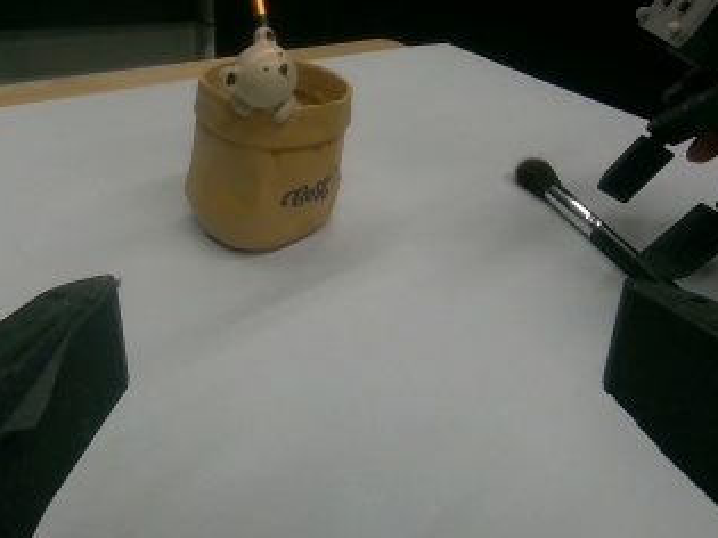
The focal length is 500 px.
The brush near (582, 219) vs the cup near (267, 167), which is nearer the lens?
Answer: In this photo, of the brush near (582, 219) and the cup near (267, 167), the one closer to the camera is the cup.
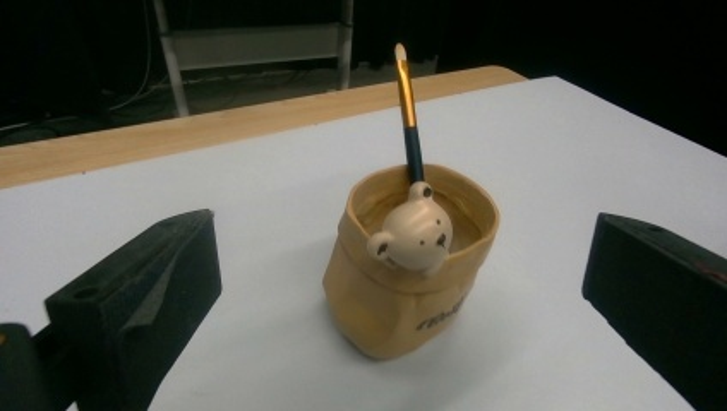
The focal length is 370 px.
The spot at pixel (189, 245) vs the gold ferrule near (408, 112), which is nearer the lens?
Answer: In this photo, of the spot at pixel (189, 245) and the gold ferrule near (408, 112), the one closer to the camera is the spot at pixel (189, 245).
